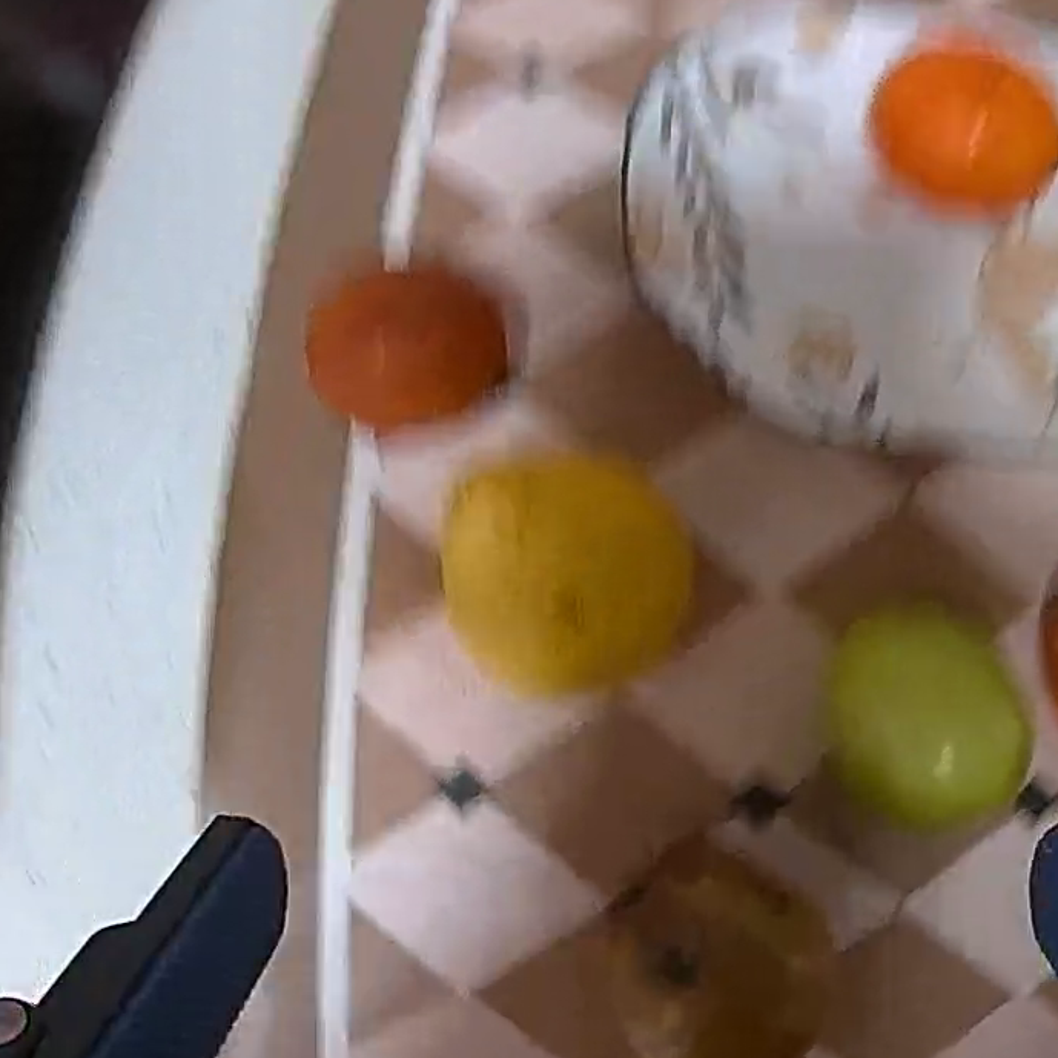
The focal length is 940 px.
To place the small dark orange at column 412, row 343 at the green fruit at column 923, row 711, the robot would have to move it horizontally to the right in the image.
From the camera's view, relative to the lemon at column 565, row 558, the green fruit at column 923, row 711 is on the right.
The way the small dark orange at column 412, row 343 must go, vertically in the frame, to land at the lemon is down.
Toward the green fruit at column 923, row 711, the small dark orange at column 412, row 343 must move in the image in this vertical direction: down.
